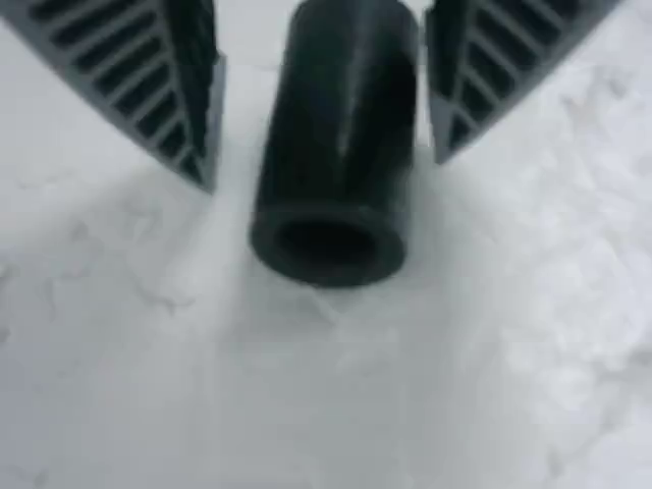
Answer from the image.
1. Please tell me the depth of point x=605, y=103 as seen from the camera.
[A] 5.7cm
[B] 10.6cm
[B] 10.6cm
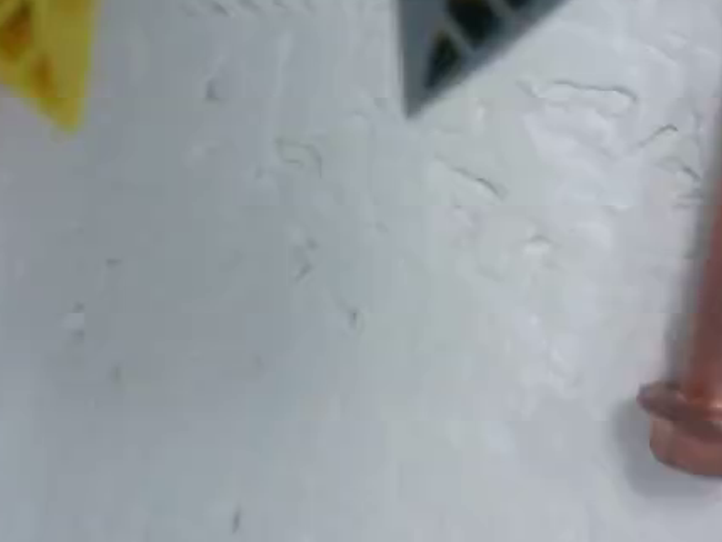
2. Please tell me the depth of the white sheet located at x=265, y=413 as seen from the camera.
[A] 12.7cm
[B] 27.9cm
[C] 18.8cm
[C] 18.8cm
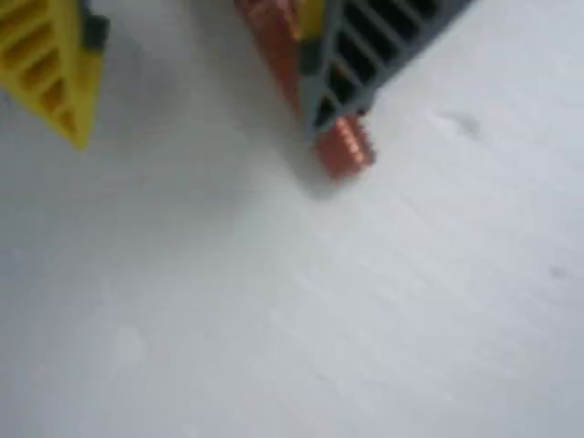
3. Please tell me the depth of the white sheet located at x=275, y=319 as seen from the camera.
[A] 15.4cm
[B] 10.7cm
[A] 15.4cm
